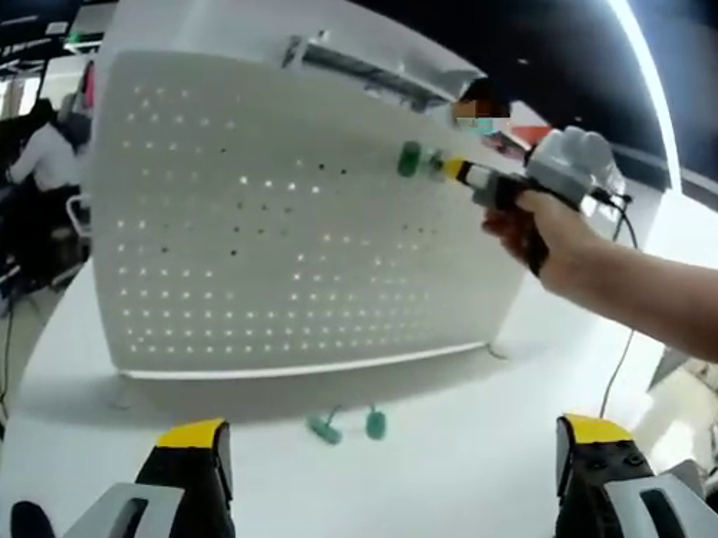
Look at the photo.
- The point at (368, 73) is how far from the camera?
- 2.25 meters
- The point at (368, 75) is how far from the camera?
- 2.29 meters
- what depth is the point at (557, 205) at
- 0.22 meters
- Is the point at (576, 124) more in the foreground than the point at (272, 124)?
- no
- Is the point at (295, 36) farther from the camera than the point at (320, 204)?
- yes
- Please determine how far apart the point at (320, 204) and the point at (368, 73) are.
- 2.51 meters
